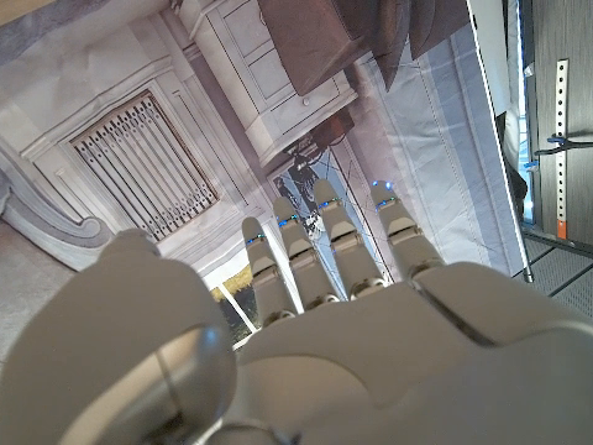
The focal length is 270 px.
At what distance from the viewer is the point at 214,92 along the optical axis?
1.410 feet

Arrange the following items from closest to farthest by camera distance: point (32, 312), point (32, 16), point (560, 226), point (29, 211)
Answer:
point (32, 16) < point (29, 211) < point (32, 312) < point (560, 226)

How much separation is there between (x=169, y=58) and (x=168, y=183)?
6.61 inches

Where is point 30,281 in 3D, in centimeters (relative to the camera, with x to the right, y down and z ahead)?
(-42.0, 8.5, 41.3)

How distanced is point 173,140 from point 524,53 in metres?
1.536

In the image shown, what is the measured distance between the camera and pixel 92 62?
14.82 inches

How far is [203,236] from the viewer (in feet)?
1.531

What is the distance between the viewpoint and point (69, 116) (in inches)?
15.00

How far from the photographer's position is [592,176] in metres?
1.275

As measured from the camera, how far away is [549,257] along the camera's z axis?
60.84 inches

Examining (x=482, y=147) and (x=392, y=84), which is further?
(x=482, y=147)

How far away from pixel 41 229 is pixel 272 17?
45.9cm

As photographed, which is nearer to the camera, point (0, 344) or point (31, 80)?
point (31, 80)

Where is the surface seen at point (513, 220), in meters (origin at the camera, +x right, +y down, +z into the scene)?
(0.513, -0.003, 0.675)

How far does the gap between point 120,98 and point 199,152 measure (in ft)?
0.414

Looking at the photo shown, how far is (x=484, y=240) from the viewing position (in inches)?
26.13

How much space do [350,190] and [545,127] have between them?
4.413 feet

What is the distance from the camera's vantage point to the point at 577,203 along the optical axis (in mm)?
1370

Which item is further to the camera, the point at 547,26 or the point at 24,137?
the point at 547,26

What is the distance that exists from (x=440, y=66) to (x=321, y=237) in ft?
1.202

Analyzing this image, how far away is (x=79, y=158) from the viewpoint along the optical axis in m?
0.395

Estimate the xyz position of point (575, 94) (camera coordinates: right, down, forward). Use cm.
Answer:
(113.2, -47.7, 118.5)

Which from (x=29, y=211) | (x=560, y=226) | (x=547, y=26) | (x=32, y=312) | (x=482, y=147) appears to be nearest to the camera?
(x=29, y=211)
